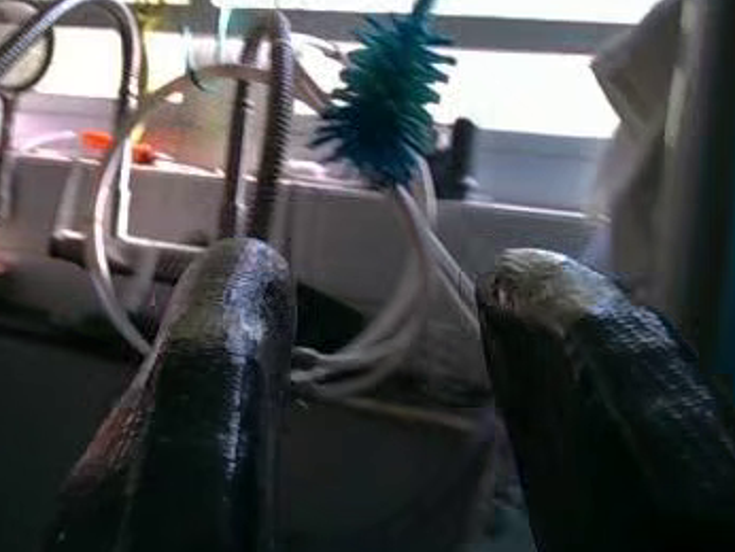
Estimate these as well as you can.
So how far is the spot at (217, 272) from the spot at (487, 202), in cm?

Close to 51.9 centimeters.

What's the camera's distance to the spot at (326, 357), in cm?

56.8 centimeters.

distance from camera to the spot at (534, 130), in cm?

The camera is 60.8 centimeters from the spot at (534, 130).

